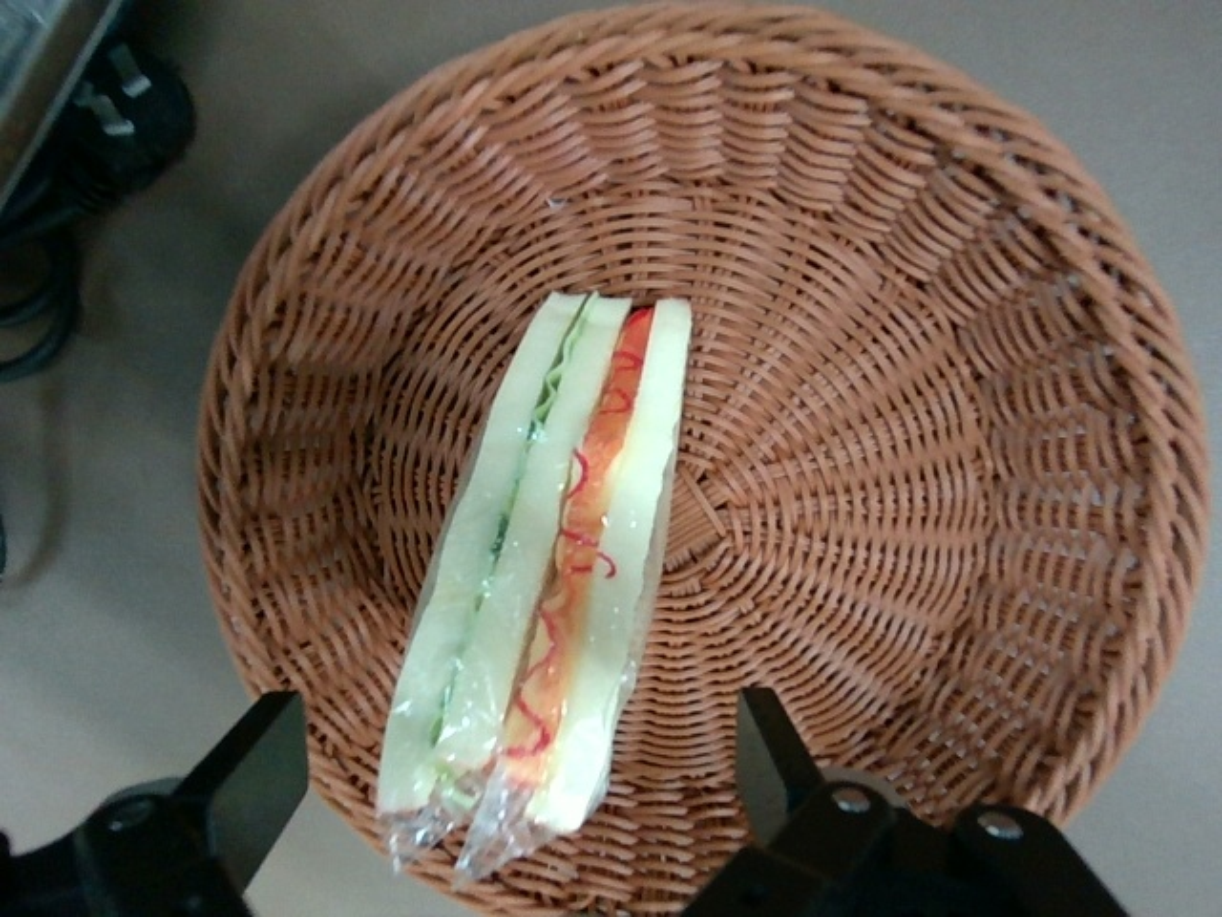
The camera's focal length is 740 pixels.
Suppose the image were accidentally flipped left-to-right. On which side of centre would the round reddish-brown wicker basket near (917, 480) then be, left or right?
1. left
2. right
1.
Which side, left or right, should the arm veer to avoid clipping the round reddish-brown wicker basket near (917, 480)?
1. left
2. right
1.
